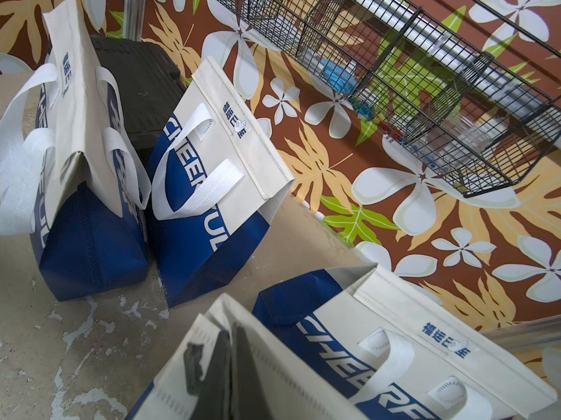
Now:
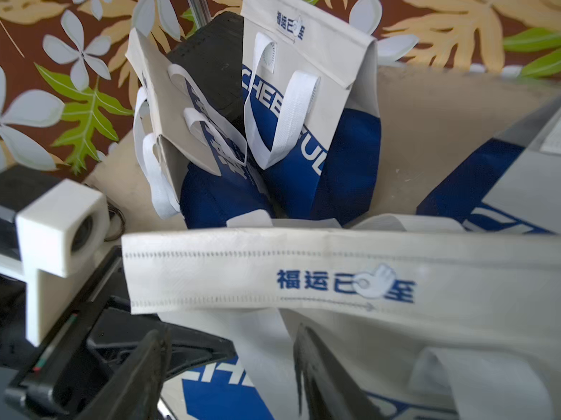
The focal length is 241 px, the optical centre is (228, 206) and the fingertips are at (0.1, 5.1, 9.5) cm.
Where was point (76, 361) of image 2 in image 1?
out of view
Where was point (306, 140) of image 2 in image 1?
[212, 216]
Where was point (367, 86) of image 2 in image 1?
[274, 203]
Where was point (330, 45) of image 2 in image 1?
[262, 160]
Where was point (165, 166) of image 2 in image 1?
[62, 183]
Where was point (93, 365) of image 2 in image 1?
out of view
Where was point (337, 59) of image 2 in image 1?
[264, 173]
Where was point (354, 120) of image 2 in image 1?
[254, 220]
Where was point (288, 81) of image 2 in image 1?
[218, 162]
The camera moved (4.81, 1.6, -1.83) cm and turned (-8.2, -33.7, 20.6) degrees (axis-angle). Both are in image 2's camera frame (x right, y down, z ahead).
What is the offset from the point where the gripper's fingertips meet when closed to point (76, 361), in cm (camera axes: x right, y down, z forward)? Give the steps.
In image 1: out of view, so can't triangulate
Depth by eye ≈ 12.6 cm
Right of the camera ≈ -8.0 cm
Down from the camera ≈ 7.6 cm
Offset = (right, down, depth) − fingertips = (-8.0, 7.6, 12.6) − (0.1, 5.1, 9.5) = (-8.1, 2.5, 3.1) cm
Between the fingers? no
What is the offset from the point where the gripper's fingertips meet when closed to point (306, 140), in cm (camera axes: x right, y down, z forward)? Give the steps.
In image 1: (212, 216)
Lens distortion: small
Without the rotation = (212, 216) rotated by (8.2, 33.7, -20.6) degrees = (362, 157)
Disparity in x = 362 − 306 = 56 px
Pixels from centre = 362 − 228 = 134 px
Depth = (focal length × move right − pixels from centre × move ahead) ÷ disparity = (241 × 4.81 − 134 × (-1.83)) ÷ 56 = (1159.21 − (-245.22)) ÷ 56 = 1404.43 ÷ 56 = 25.1 cm
Right of the camera ≈ 8.1 cm
Down from the camera ≈ -6.4 cm
Offset = (right, down, depth) − fingertips = (8.1, -6.4, 25.1) − (0.1, 5.1, 9.5) = (8.0, -11.5, 15.6) cm
Between the fingers? no
